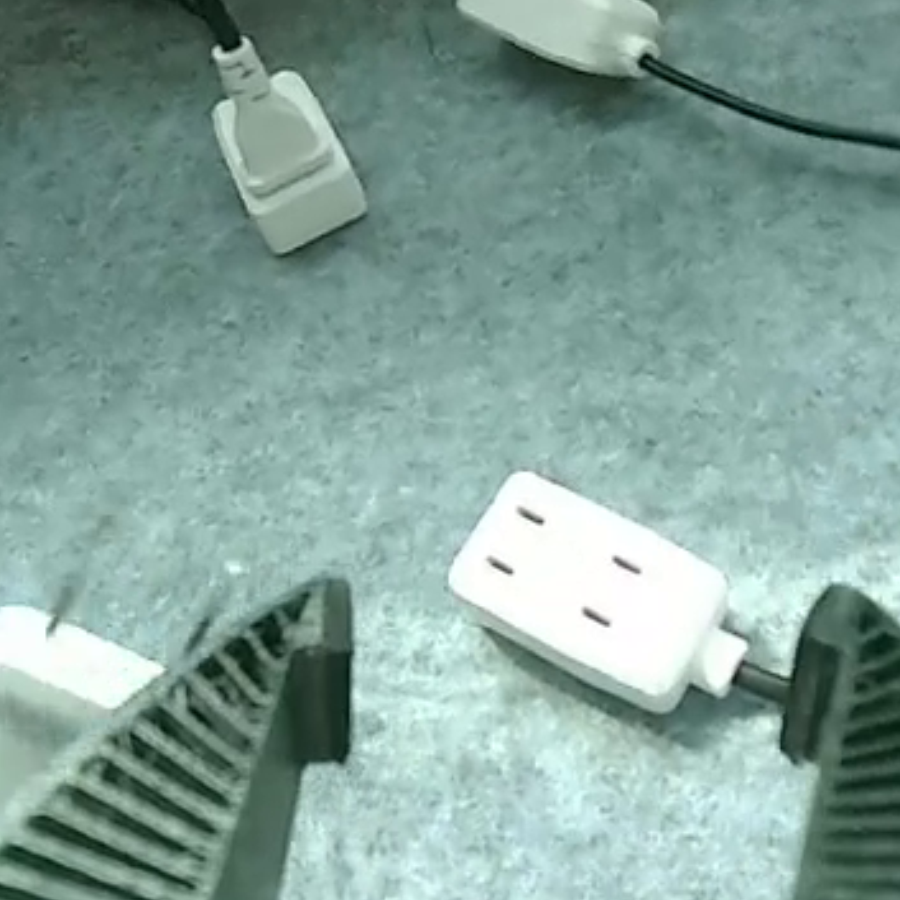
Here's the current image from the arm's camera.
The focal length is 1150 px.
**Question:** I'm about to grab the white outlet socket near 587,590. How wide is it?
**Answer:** 0.031 meters

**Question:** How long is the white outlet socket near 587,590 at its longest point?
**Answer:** 0.056 meters

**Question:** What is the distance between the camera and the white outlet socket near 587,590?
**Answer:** 0.217 meters

